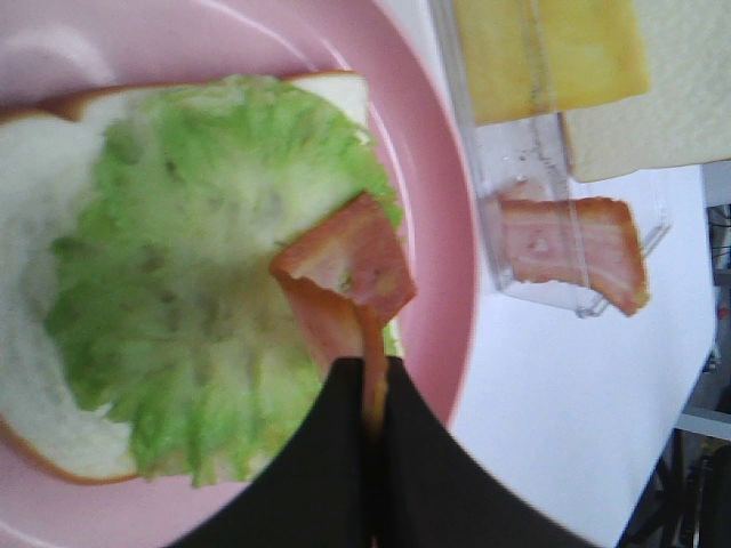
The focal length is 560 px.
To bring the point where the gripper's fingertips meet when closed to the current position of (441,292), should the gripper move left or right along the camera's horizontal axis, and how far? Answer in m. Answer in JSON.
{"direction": "right", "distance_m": 0.033}

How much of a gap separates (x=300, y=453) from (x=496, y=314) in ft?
0.795

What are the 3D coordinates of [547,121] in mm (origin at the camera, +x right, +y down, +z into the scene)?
(79, -55, 243)

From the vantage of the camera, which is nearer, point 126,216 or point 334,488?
point 334,488

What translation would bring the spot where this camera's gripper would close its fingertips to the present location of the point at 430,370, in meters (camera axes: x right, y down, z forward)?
(0.027, 0.018, 0.111)

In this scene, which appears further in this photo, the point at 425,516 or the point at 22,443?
the point at 22,443

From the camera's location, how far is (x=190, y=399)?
14.7 cm

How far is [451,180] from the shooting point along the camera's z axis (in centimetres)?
22.4

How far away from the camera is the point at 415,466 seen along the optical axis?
77mm

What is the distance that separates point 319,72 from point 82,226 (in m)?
0.092

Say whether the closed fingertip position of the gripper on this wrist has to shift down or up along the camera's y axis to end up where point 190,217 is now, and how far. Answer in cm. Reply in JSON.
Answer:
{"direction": "up", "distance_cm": 4.0}

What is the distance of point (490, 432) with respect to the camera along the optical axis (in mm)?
305

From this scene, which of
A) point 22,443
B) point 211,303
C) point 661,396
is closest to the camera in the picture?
point 22,443

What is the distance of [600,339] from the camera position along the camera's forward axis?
409mm

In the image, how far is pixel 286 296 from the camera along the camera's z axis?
16.0 centimetres

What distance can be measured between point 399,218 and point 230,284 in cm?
7.2

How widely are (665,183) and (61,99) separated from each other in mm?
335

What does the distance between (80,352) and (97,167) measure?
0.042 metres

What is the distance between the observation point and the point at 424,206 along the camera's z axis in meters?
0.230

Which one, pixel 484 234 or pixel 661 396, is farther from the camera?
pixel 661 396

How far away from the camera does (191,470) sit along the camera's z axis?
5.95 inches

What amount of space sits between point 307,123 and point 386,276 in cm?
5.6

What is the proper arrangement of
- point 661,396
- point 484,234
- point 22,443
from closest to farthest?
point 22,443, point 484,234, point 661,396

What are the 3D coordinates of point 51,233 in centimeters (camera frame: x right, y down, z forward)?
(-6.8, -0.3, 12.4)

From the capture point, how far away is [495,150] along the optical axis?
270 mm

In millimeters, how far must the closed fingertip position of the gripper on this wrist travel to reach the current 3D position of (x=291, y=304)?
46

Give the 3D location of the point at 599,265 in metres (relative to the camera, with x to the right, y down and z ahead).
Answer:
(0.102, 0.007, 0.246)
